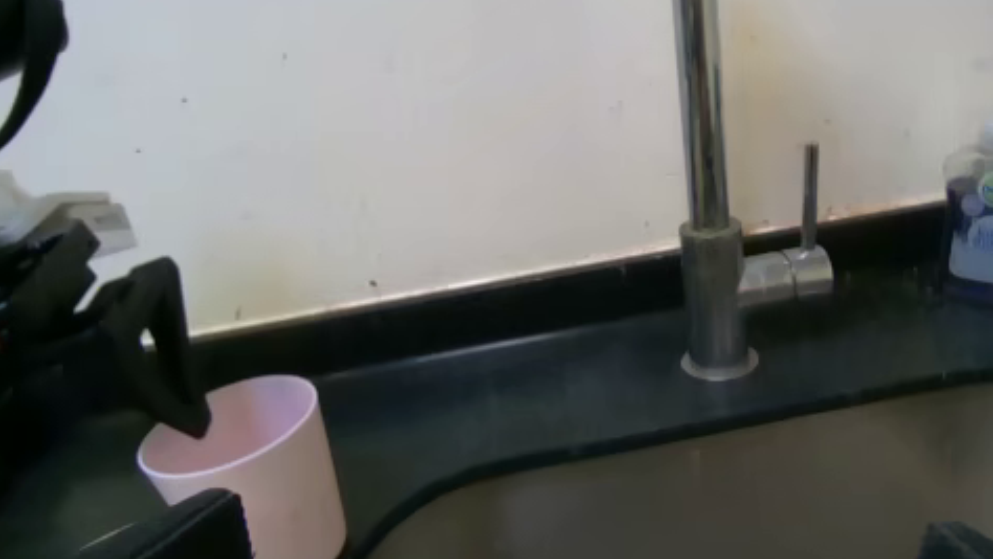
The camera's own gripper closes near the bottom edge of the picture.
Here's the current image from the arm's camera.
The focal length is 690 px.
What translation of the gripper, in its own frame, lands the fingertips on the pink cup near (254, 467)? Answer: left 144 mm, down 127 mm, forward 154 mm
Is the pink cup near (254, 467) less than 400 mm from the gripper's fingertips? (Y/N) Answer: Y
